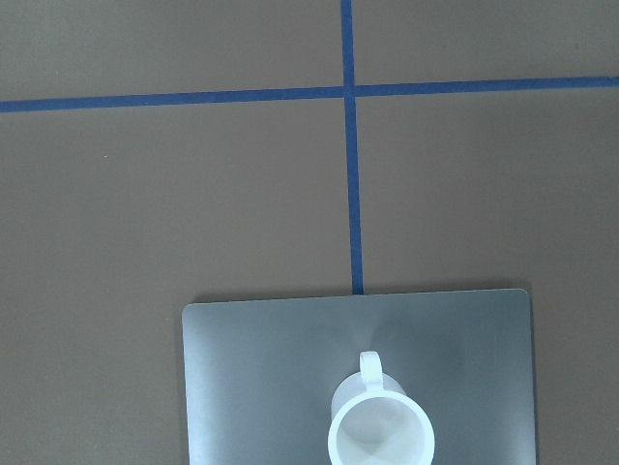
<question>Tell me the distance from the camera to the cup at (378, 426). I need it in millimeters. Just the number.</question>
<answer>378</answer>
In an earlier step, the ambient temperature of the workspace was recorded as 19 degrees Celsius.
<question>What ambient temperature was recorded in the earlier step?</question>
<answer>The recorded ambient temperature was 19 degrees Celsius.</answer>
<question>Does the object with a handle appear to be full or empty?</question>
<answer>It appears empty.</answer>
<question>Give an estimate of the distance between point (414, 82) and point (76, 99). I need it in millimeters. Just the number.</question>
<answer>298</answer>
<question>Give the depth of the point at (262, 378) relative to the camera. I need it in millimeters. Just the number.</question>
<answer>392</answer>
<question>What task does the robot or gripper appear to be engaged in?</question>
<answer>Possibly picking up or placing a mug.</answer>
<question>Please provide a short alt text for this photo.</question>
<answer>A white mug rests on a grey rectangular panel, with blue lines crossing the surface beyond it.</answer>
